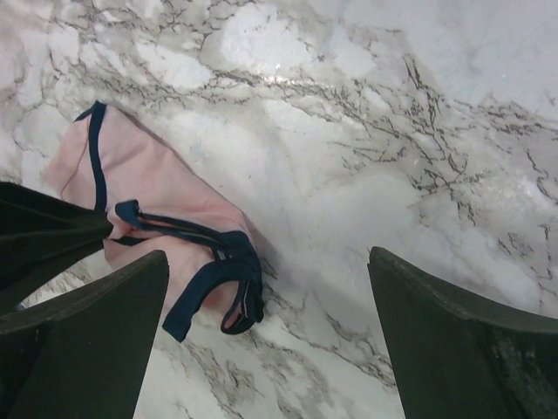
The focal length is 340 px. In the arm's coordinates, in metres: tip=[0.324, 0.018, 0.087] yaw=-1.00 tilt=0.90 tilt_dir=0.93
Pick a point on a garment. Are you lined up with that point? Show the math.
Garment: pixel (109, 168)
Where the gripper would land, going straight down: (318, 236)
Offset right in the image ≈ -0.166 m
Offset up in the image ≈ 0.049 m
Image right, in the arm's axes = (cos(yaw), sin(yaw)) = (cos(-1.00), sin(-1.00)) = (0.540, -0.841)
Image up, in the arm's axes = (-sin(yaw), cos(yaw)) = (0.841, 0.540)
Move = offset right × image right + offset up × image up = -0.166 × (0.540, -0.841) + 0.049 × (0.841, 0.540) = (-0.048, 0.166) m
Goal = tip + move = (0.324, 0.018) + (-0.048, 0.166) = (0.276, 0.184) m
Distance to move = √((-0.048)² + 0.166²) = 0.173 m
Lined up (within 0.02 m)? 0.173 ≥ 0.02, so no
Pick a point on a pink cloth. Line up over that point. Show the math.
Pink cloth: pixel (142, 170)
Where the gripper would land, going straight down: (318, 236)
Offset right in the image ≈ -0.138 m
Offset up in the image ≈ 0.046 m
Image right, in the arm's axes = (cos(yaw), sin(yaw)) = (cos(-1.00), sin(-1.00)) = (0.540, -0.841)
Image up, in the arm's axes = (-sin(yaw), cos(yaw)) = (0.841, 0.540)
Move = offset right × image right + offset up × image up = -0.138 × (0.540, -0.841) + 0.046 × (0.841, 0.540) = (-0.036, 0.141) m
Goal = tip + move = (0.324, 0.018) + (-0.036, 0.141) = (0.288, 0.159) m
Distance to move = √((-0.036)² + 0.141²) = 0.146 m
Lined up to begin with (within 0.02 m)? 0.146 ≥ 0.02, so no
